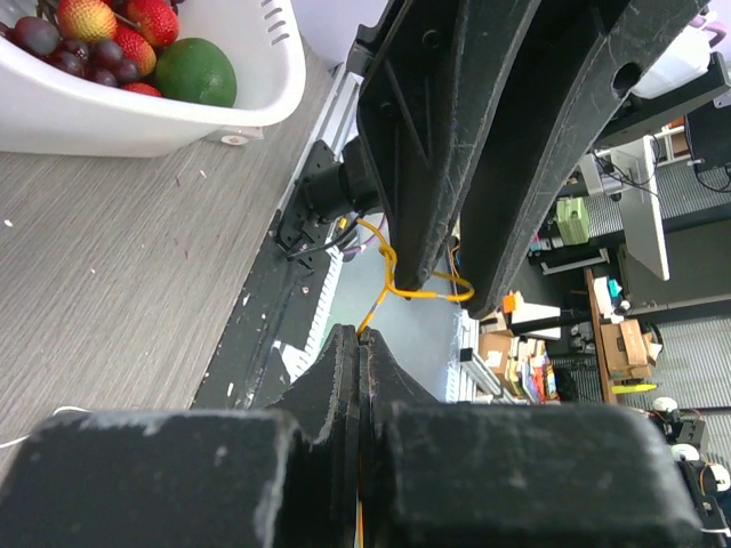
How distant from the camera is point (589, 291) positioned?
2937 mm

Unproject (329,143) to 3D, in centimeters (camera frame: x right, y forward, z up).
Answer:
(-5.6, 67.7, 20.1)

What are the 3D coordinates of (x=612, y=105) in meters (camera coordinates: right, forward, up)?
(0.071, 0.129, 0.050)

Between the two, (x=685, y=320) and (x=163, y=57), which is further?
(x=685, y=320)

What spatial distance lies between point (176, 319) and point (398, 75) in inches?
12.84

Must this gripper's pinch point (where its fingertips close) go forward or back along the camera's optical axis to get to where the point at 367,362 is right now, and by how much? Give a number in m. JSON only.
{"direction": "back", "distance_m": 0.045}

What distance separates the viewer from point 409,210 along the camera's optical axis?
140 mm

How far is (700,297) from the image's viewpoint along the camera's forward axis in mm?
3888

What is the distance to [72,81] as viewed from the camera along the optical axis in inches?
8.60

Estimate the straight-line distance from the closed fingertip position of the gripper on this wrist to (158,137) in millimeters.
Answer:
265

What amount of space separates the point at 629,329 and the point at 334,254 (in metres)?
2.53

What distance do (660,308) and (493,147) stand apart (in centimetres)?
470.0

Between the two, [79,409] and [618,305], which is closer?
[79,409]

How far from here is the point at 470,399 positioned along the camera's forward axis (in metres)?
0.89

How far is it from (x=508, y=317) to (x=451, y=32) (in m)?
3.52

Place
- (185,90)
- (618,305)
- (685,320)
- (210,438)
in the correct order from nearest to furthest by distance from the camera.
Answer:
(210,438) → (185,90) → (618,305) → (685,320)

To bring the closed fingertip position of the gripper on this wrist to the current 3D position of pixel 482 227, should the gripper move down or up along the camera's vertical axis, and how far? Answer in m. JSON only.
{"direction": "up", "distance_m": 0.034}

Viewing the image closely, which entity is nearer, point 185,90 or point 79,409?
point 79,409

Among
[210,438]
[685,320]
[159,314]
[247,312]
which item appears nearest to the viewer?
[210,438]

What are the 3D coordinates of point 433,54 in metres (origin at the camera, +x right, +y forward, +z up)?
(0.022, 0.144, 0.072)

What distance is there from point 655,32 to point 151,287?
381mm

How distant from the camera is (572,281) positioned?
4945 mm

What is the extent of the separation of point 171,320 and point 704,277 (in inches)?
186.59

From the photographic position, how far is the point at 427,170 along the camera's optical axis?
13.3cm

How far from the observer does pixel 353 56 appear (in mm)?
163

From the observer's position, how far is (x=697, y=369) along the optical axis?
373.1 centimetres

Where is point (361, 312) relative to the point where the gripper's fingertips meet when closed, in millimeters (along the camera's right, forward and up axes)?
(-4, 498, -33)
